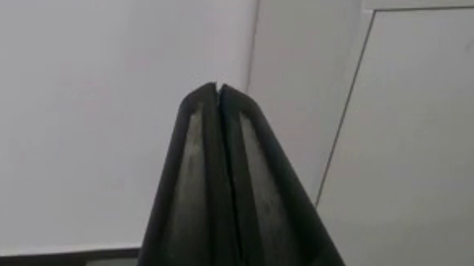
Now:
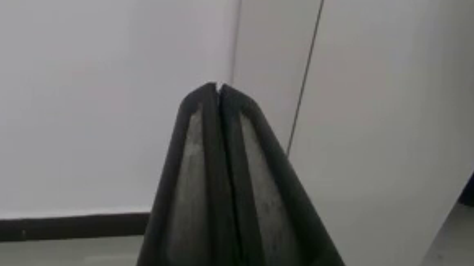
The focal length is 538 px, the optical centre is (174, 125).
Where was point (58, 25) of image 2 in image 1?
[54, 59]
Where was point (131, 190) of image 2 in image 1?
[131, 223]
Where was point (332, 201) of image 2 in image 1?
[359, 260]
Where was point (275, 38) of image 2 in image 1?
[298, 84]
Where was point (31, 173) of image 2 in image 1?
[28, 211]
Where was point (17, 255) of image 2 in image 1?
out of view
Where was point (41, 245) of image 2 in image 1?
out of view
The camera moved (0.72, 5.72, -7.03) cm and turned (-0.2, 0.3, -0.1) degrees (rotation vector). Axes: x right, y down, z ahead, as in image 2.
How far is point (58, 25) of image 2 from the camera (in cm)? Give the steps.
In image 1: (54, 59)
Lens distortion: small
With the camera's turn undone = (54, 59) rotated by (0.2, -0.3, 0.1) degrees = (51, 57)
Parallax in y = 57 - 25 = 32 px
Pixels from centre = 57 - 125 = -68 px
Depth = (focal length × move down - pixels from centre × move ahead) / parallax = (538 × 5.72 - (-68) × (-7.03)) / 32 = (3077.36 - 478.04) / 32 = 2599.32 / 32 = 81.2 cm
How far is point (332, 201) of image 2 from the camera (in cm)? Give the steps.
In image 1: (359, 260)
Lens distortion: small
With the camera's turn undone = (359, 260) rotated by (0.2, -0.3, 0.1) degrees = (355, 258)
Parallax in y = 258 - 201 = 57 px
Pixels from centre = 258 - 125 = 133 px
Depth = (focal length × move down - pixels from centre × move ahead) / parallax = (538 × 5.72 - 133 × (-7.03)) / 57 = (3077.36 - (-934.99)) / 57 = 4012.35 / 57 = 70.4 cm
